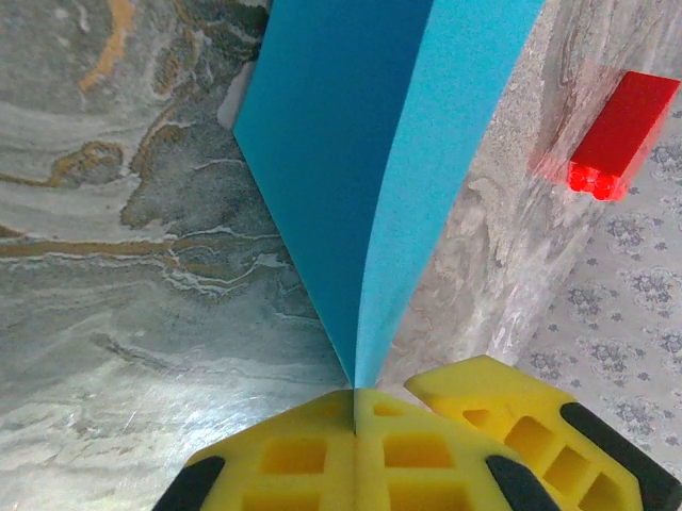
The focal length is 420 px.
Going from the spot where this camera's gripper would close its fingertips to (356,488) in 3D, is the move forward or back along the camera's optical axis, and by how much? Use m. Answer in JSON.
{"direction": "back", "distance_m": 0.038}

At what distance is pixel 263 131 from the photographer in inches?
2.81

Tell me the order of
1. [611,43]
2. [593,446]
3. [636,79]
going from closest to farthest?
[593,446]
[611,43]
[636,79]

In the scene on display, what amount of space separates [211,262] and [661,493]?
0.124 metres

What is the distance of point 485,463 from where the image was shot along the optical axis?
2.37 inches

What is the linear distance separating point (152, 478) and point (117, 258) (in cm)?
6.7

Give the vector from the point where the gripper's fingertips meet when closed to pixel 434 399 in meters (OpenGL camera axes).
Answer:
(0.022, -0.004, -0.019)

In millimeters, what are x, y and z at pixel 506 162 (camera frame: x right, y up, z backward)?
(72, 42, -188)

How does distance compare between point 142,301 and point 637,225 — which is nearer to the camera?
point 142,301

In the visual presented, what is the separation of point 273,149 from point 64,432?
67mm

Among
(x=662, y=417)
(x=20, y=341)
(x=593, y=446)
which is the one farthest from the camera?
(x=662, y=417)

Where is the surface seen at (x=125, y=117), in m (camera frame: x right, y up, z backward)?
(-0.033, 0.020, -0.061)

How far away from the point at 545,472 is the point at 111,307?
4.21 inches

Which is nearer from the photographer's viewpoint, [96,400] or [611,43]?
[96,400]

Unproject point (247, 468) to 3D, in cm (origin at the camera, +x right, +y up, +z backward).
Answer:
(-1.4, -3.1, -6.0)

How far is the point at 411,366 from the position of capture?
0.226m

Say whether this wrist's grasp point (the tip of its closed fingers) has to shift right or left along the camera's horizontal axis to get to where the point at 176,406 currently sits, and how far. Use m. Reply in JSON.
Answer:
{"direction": "left", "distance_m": 0.042}

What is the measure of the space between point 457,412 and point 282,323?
0.051 m

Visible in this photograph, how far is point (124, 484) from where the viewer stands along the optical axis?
0.098 m

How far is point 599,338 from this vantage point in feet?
1.948

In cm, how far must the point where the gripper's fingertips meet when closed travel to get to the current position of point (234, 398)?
4.0

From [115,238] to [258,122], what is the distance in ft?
0.101

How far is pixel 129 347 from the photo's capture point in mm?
81

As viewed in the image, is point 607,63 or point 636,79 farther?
point 636,79

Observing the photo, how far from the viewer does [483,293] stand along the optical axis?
0.266m

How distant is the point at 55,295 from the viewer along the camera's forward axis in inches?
2.59

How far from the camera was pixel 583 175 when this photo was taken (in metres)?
0.276
